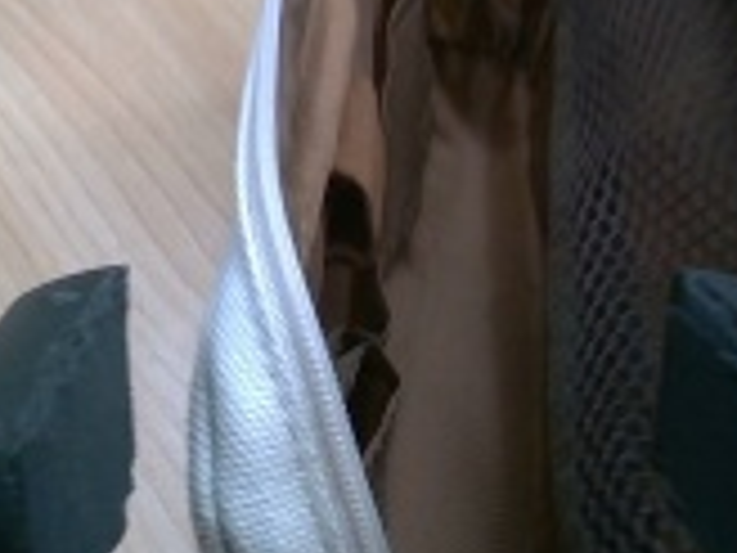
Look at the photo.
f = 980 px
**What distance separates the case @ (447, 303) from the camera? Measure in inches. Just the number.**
9.4

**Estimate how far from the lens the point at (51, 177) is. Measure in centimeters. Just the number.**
25.7

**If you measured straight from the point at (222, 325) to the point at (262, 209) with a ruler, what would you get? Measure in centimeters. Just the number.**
1.4

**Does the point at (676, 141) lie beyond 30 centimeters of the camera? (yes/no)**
no

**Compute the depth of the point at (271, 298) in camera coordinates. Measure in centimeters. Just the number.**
10.5

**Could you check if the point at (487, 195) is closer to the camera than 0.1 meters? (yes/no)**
no

